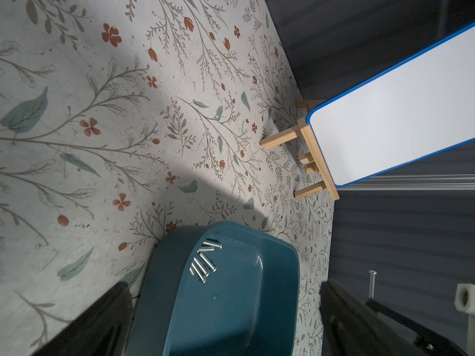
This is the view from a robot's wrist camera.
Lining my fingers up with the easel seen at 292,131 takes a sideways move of 11.5 cm right.
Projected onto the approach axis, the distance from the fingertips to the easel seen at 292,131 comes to 26.5 cm.
